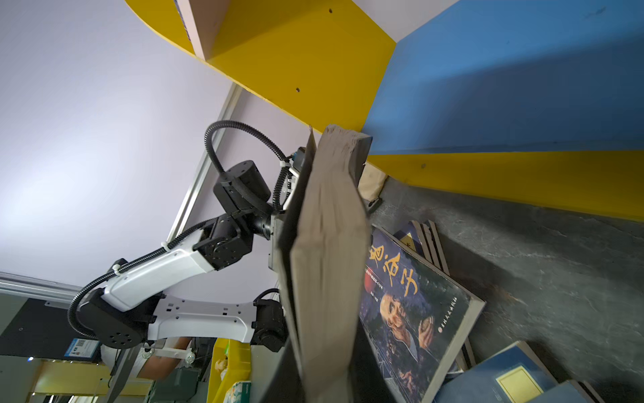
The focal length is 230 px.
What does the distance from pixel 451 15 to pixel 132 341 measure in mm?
701

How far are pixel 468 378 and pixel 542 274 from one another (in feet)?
0.434

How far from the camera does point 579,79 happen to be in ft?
0.497

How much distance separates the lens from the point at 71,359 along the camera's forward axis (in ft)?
2.310

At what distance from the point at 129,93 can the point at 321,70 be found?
565 mm

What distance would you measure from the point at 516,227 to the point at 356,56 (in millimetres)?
328

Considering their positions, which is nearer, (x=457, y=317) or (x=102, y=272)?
(x=457, y=317)

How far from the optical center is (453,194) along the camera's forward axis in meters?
0.362

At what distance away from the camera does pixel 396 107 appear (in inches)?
12.87

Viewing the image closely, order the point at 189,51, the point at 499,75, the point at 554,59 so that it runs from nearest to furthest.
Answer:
1. the point at 554,59
2. the point at 499,75
3. the point at 189,51

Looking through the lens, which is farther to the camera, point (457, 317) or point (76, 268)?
point (76, 268)

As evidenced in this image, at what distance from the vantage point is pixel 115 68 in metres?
0.573

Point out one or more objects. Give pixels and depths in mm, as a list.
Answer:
- shelf (306,59): 347 mm

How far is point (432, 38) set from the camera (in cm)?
31.4

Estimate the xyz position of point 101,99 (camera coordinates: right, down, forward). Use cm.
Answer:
(-57.6, -22.8, 57.8)

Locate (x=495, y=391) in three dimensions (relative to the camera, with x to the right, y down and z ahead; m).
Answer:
(0.170, 0.184, 0.225)

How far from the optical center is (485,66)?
0.220 m

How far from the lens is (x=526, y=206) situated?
27.2 cm
